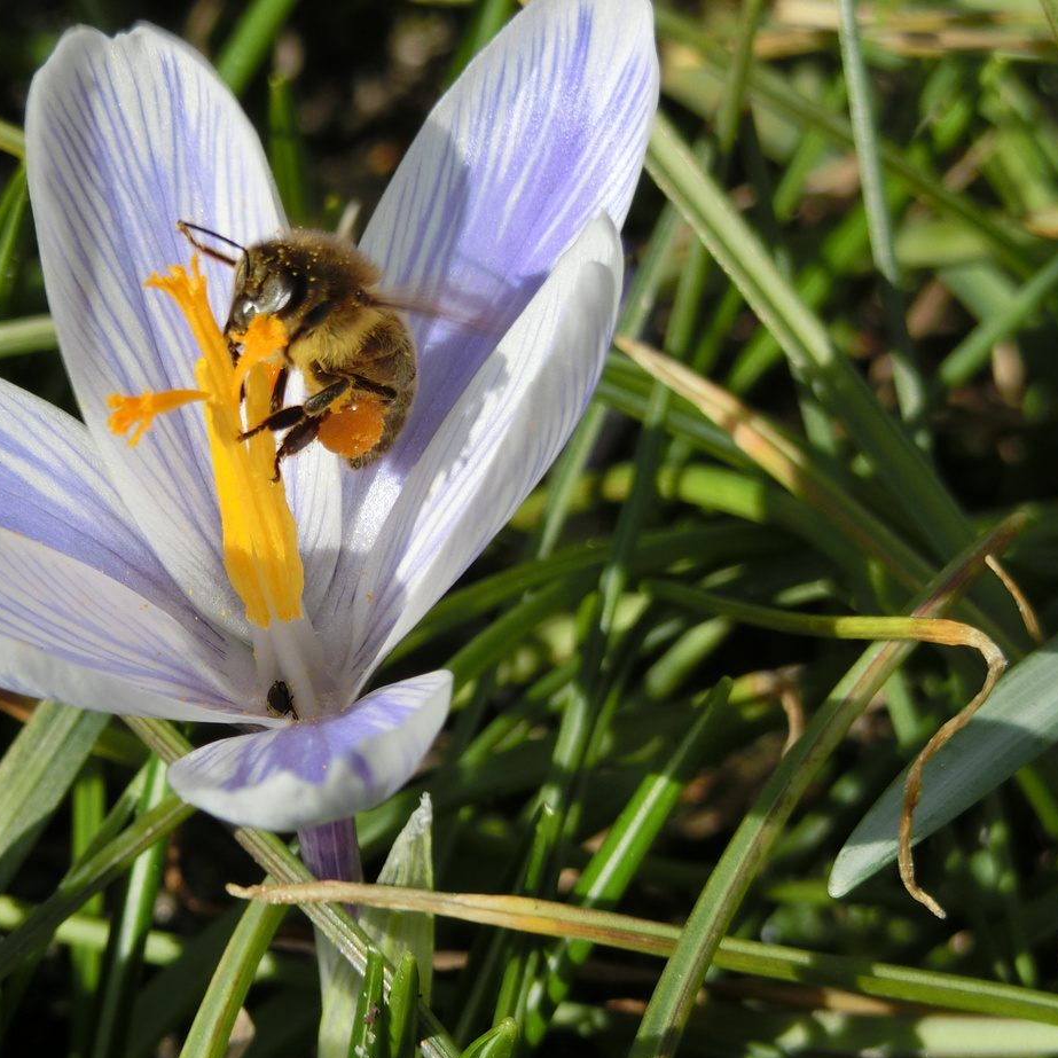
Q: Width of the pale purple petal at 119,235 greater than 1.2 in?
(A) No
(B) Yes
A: A
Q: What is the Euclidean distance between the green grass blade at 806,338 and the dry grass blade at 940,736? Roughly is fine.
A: 1 in
